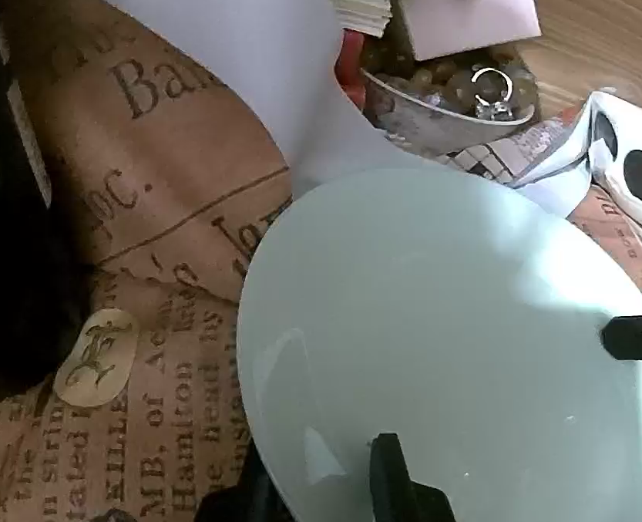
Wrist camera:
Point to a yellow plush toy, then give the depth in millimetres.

yellow plush toy not visible

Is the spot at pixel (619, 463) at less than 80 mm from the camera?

nope

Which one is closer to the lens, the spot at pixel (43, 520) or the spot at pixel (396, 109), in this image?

the spot at pixel (43, 520)

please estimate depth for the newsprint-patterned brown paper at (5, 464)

about 112 mm

